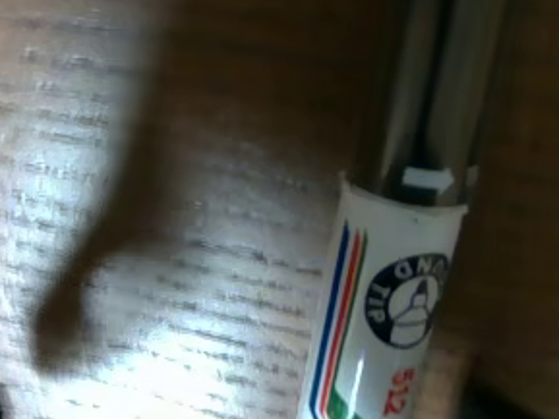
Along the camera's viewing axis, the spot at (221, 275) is 95 mm out.
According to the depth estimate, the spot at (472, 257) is 91 mm from the camera.
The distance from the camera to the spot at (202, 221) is 92 mm.
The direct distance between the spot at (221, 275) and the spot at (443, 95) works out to 41 mm.
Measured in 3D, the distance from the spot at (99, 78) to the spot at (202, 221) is 25 mm.
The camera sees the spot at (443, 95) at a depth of 76 mm.
